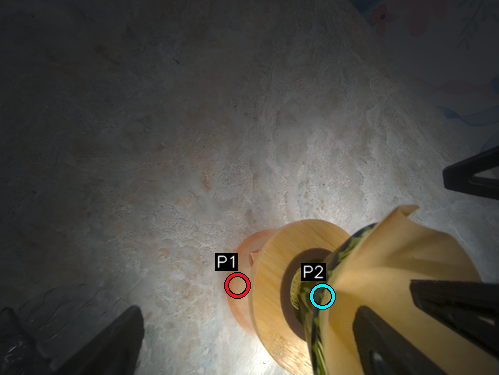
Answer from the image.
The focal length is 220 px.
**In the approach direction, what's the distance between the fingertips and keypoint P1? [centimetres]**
9.4

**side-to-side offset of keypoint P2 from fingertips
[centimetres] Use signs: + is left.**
-3.0

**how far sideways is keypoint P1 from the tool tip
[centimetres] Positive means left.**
+1.1

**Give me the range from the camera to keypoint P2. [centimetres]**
9.1

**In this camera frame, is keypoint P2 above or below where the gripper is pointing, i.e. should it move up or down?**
up

